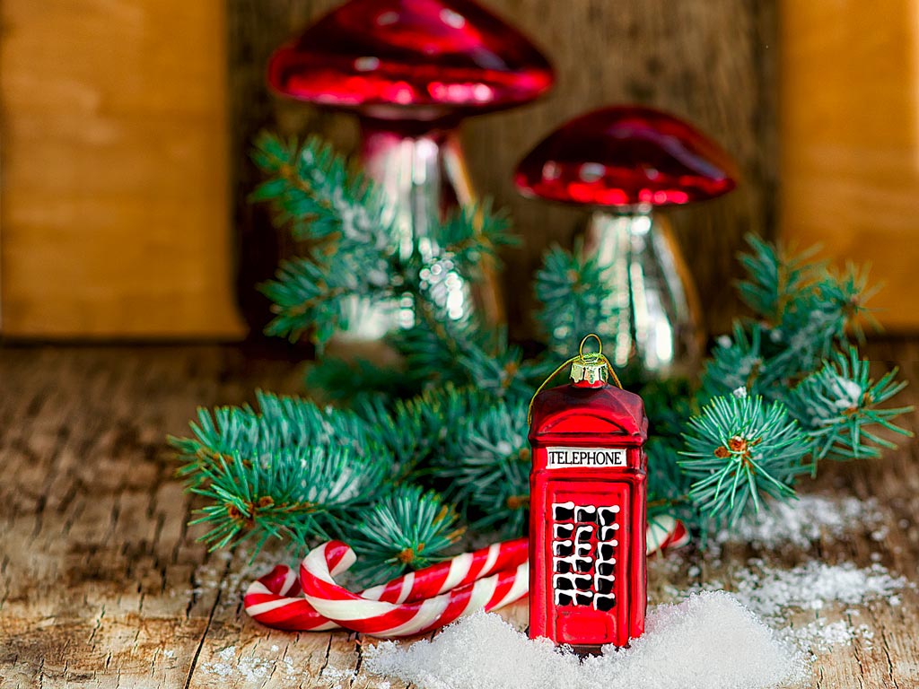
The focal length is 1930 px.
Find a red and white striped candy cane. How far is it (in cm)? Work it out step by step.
Position in the image: (409, 588)
Edges: (247, 611), (688, 537)
Size in the image = √((688 − 247)² + (611 − 537)²) = 447 px
Real size ≈ 14.1 cm
Depth = focal length × real size ÷ size in the image = 1930 × 14.1 ÷ 447 = 60.9 cm
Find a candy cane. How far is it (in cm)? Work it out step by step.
Position in the image: (406, 588)
Edges: (245, 607), (527, 555)
Size in the image = √((527 − 245)² + (607 − 555)²) = 287 px
Real size ≈ 9.1 cm
Depth = focal length × real size ÷ size in the image = 1930 × 9.1 ÷ 287 = 61.2 cm
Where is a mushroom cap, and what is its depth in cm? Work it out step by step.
Position in the image: (625, 161)
Edges: (518, 164), (732, 161)
Size in the image = √((732 − 518)² + (164 − 161)²) = 214 px
Real size ≈ 7.8 cm
Depth = focal length × real size ÷ size in the image = 1930 × 7.8 ÷ 214 = 70.3 cm
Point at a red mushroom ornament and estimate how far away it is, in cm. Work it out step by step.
Position in the image: (633, 222)
Edges: (608, 108), (671, 374)
Size in the image = √((671 − 608)² + (374 − 108)²) = 273 px
Real size ≈ 10.1 cm
Depth = focal length × real size ÷ size in the image = 1930 × 10.1 ÷ 273 = 71.4 cm
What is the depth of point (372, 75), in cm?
73.6
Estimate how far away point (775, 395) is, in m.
0.66
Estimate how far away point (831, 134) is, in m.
0.93
